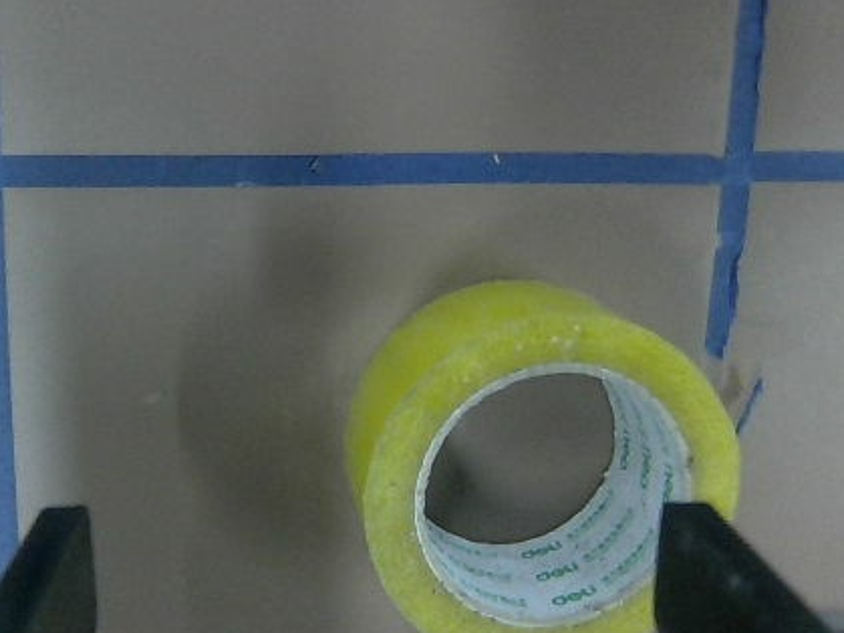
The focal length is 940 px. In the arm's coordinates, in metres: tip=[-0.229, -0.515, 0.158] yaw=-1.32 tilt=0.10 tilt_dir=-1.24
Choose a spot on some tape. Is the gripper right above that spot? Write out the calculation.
Tape: pixel (554, 601)
Where the gripper would land: (303, 331)
Error right in the picture ≈ 0.073 m
Error up in the picture ≈ -0.079 m
Picture right, in the arm's axes = (cos(yaw), sin(yaw)) = (cos(-1.32), sin(-1.32)) = (0.248, -0.969)
Picture up, in the arm's axes = (-sin(yaw), cos(yaw)) = (0.969, 0.248)
Move = error right × picture right + error up × picture up = 0.073 × (0.248, -0.969) + (-0.079) × (0.969, 0.248) = (-0.058, -0.090) m
Target = tip + move = (-0.229, -0.515) + (-0.058, -0.090) = (-0.287, -0.605) m
Length of the move = √((-0.058)² + (-0.090)²) = 0.107 m
Lined up (within 0.02 m)? 0.107 ≥ 0.02, so no
